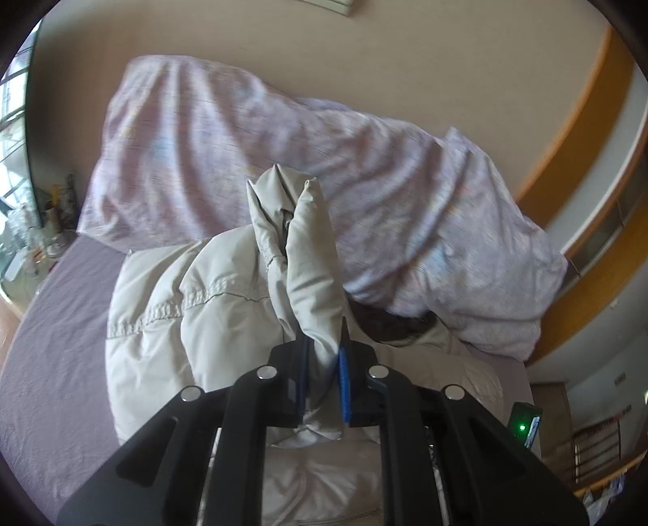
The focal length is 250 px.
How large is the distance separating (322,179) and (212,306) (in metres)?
0.245

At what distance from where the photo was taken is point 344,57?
31.1 centimetres

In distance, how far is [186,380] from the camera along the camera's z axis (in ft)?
0.363

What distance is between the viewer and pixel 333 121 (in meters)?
0.294

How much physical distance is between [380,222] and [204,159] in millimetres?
269

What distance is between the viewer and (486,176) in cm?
37.1

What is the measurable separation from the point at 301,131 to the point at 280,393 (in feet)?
0.999

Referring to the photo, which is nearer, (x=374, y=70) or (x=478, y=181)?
(x=374, y=70)

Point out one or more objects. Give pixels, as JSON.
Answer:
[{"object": "lilac bed sheet", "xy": [49, 364]}]

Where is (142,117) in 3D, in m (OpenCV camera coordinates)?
(-0.265, -0.214, 0.247)

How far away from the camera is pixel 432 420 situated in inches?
2.38

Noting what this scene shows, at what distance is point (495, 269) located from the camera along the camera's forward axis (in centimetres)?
40.5

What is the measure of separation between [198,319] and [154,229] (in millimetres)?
282

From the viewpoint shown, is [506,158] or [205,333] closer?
[205,333]

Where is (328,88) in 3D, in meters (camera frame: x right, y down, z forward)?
(0.010, -0.298, 0.350)

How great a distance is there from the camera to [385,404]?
0.063 metres

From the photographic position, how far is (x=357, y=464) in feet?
0.692
